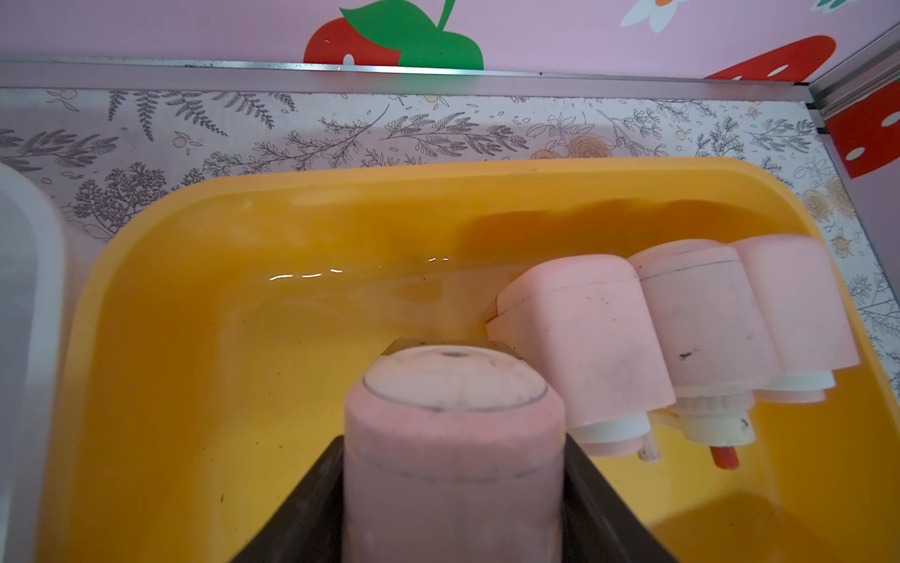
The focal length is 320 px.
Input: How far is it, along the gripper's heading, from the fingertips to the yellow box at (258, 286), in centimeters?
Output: 10.1 cm ahead.
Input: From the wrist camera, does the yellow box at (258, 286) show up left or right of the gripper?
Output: Going by the photo, left.
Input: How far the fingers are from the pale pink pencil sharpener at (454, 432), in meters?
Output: Approximately 0.039 m.
